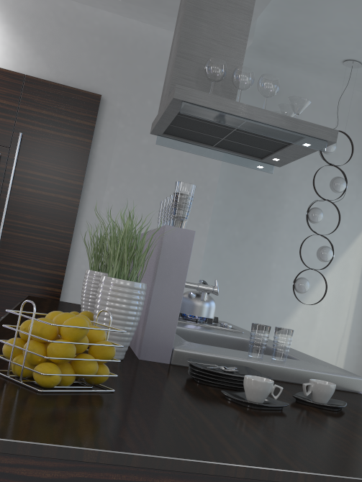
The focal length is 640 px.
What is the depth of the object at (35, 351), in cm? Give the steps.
Opposite edges: (33, 339), (33, 367)
Actual size ≈ 6.0 cm
Size in the image = 367 − 339 = 28 px
Distance from the camera = focal length × actual size ÷ size in the image = 640 × 6.0 ÷ 28 = 137.1 cm
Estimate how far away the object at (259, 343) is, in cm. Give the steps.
Opposite edges: (261, 324), (256, 358)
Actual size ≈ 12.5 cm
Size in the image = √((261 − 256)² + (358 − 324)²) = 34 px
Distance from the camera = focal length × actual size ÷ size in the image = 640 × 12.5 ÷ 34 = 235.3 cm
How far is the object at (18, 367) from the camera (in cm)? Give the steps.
Opposite edges: (11, 365), (35, 365)
Actual size ≈ 5.2 cm
Size in the image = 35 − 11 = 24 px
Distance from the camera = focal length × actual size ÷ size in the image = 640 × 5.2 ÷ 24 = 138.7 cm
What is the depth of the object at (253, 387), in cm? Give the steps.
Opposite edges: (223, 394), (287, 404)
Actual size ≈ 16.9 cm
Size in the image = √((287 − 223)² + (404 − 394)²) = 65 px
Distance from the camera = focal length × actual size ÷ size in the image = 640 × 16.9 ÷ 65 = 166.4 cm
